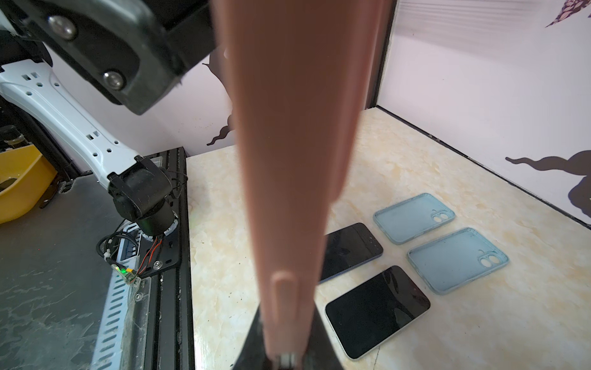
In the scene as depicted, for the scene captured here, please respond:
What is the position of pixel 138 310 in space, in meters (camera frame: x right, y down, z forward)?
(-0.248, 0.183, 0.335)

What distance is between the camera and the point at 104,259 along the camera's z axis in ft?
1.269

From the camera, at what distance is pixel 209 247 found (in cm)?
41.6

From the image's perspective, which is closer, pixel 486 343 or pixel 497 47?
pixel 486 343

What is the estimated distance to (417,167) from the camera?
566 millimetres

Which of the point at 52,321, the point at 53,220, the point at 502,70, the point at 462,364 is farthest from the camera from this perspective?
the point at 502,70

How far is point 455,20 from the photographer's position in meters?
0.555

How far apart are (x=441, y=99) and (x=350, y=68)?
77.5cm

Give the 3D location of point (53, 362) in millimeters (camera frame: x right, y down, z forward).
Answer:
(-333, 228, 291)

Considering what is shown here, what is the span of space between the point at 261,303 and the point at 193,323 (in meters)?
0.354

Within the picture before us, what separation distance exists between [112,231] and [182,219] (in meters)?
0.145

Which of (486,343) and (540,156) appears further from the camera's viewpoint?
(540,156)

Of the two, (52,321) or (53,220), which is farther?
(53,220)

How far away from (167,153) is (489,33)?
0.893m

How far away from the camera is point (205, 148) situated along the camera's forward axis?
719 mm

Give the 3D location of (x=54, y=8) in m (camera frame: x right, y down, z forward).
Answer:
(-0.087, -0.060, 0.071)

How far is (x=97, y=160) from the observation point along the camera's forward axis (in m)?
0.317

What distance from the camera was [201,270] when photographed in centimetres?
38.4

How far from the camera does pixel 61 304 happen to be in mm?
343

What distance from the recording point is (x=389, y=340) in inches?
12.18

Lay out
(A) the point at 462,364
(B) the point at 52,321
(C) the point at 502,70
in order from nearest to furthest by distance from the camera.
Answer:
(A) the point at 462,364
(B) the point at 52,321
(C) the point at 502,70

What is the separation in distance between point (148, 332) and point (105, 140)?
0.285 metres

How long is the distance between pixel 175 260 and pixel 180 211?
0.123 metres
